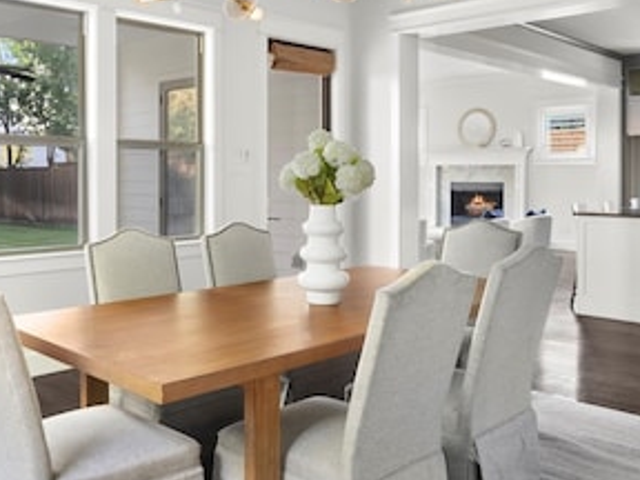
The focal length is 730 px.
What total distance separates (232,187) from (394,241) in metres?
1.57

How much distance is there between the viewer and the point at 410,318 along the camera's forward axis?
1961 millimetres

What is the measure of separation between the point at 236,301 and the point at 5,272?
1.86 meters

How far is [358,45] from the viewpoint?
248 inches

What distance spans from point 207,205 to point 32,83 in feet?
4.85

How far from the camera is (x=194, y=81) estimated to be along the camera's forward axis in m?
5.16

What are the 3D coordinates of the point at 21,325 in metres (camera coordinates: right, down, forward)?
(-1.01, 0.29, 2.41)

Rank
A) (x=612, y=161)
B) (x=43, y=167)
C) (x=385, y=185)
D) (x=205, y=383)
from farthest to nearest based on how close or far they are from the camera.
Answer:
1. (x=612, y=161)
2. (x=385, y=185)
3. (x=43, y=167)
4. (x=205, y=383)

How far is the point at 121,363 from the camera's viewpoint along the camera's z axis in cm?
196

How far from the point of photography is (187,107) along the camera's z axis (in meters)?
5.12

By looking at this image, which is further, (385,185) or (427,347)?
(385,185)

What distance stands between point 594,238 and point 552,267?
13.2ft

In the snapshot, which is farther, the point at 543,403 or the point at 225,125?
the point at 225,125

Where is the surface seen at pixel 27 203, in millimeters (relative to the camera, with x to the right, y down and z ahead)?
(-1795, -227, 4351)

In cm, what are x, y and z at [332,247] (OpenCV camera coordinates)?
(4, 2, 280)

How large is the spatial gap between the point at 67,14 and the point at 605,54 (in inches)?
291

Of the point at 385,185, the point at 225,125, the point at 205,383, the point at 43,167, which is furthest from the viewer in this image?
the point at 385,185

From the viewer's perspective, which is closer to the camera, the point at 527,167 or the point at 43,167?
the point at 43,167

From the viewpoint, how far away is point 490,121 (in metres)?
11.3

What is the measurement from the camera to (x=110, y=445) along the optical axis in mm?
2054

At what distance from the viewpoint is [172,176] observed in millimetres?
5091

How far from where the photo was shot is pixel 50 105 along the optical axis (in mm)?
4376

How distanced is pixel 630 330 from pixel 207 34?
3890mm
